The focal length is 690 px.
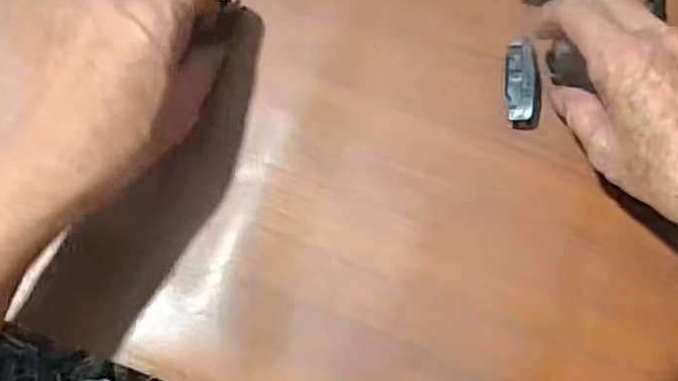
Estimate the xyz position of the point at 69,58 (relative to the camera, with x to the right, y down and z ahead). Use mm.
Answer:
(-115, -57, 311)

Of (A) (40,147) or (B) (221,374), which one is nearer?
(A) (40,147)

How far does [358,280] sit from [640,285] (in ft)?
0.497

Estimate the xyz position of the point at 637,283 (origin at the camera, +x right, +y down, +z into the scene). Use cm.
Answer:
(16.1, 5.0, 35.6)

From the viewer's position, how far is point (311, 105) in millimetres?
382

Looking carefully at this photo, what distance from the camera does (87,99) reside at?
0.989 ft

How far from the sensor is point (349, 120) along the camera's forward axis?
0.379 metres

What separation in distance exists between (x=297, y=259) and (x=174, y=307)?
6.9 centimetres

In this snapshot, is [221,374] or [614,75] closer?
[614,75]

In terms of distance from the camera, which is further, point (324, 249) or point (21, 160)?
point (324, 249)

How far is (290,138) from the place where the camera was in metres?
0.379

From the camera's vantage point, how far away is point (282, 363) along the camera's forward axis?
357mm

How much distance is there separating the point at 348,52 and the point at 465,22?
0.228ft

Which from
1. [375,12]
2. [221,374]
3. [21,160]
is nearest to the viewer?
[21,160]

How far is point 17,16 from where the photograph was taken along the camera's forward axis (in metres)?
0.390

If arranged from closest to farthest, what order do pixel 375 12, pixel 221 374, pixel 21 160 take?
1. pixel 21 160
2. pixel 221 374
3. pixel 375 12

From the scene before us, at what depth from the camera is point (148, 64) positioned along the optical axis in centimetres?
31.0

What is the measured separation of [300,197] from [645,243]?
0.187m

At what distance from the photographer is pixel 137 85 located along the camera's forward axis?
0.307 m

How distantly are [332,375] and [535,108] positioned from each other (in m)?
0.180

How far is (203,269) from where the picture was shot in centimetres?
37.1

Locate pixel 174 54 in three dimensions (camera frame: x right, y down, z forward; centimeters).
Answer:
(-7.4, -6.1, 32.1)

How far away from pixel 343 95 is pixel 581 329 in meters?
0.181
